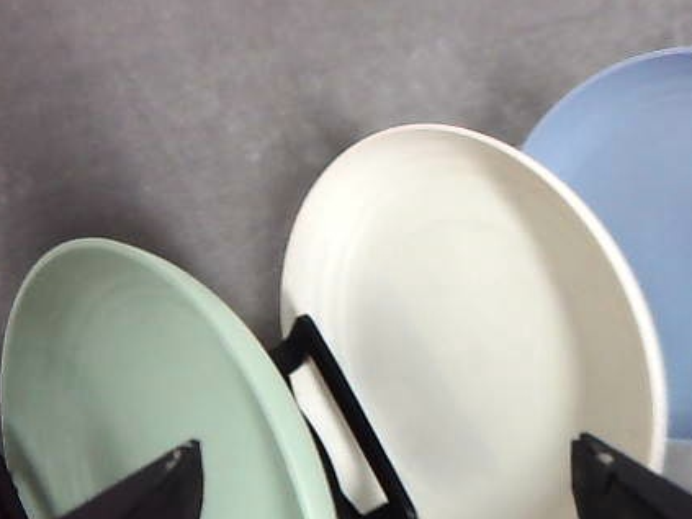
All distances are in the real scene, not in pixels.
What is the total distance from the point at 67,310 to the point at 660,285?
293 mm

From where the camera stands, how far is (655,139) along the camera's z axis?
385 millimetres

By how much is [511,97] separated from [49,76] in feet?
1.00

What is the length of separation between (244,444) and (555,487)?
13.2 cm

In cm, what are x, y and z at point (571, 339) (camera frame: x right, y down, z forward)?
(8.8, 3.1, 28.3)

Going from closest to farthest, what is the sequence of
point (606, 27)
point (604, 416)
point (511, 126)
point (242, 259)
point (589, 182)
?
1. point (604, 416)
2. point (589, 182)
3. point (242, 259)
4. point (511, 126)
5. point (606, 27)

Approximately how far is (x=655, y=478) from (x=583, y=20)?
54.5 cm

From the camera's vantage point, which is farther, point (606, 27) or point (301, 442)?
point (606, 27)

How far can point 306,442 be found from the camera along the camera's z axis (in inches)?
8.74

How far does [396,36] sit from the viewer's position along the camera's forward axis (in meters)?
0.55

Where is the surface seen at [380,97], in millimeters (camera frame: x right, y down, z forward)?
(24, -110, 517)

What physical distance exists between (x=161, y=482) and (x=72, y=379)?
21.8 cm

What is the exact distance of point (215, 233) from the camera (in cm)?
44.9

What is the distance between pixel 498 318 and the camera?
0.32m

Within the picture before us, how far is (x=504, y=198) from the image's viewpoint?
0.963ft

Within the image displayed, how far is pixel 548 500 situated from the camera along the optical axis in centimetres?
29.7

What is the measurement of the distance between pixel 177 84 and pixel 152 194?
0.272ft

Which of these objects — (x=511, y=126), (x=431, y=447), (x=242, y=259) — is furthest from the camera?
(x=511, y=126)

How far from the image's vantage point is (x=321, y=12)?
0.54 meters

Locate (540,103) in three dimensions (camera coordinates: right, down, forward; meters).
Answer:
(0.141, -0.112, 0.539)

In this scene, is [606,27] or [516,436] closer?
[516,436]

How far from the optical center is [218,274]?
43.8 centimetres
